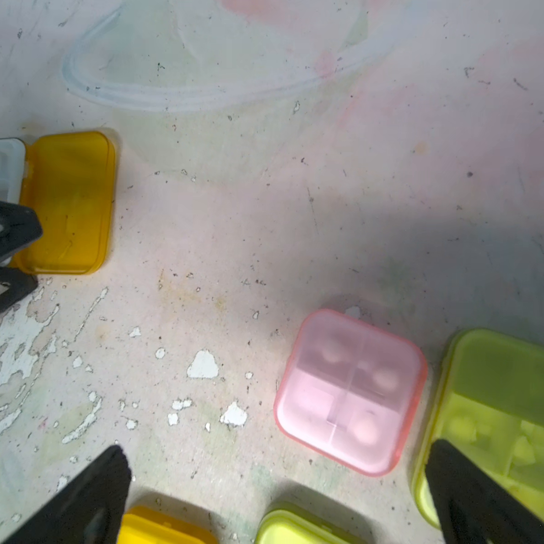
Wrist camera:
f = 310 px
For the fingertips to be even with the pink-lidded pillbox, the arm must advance seven centimetres.
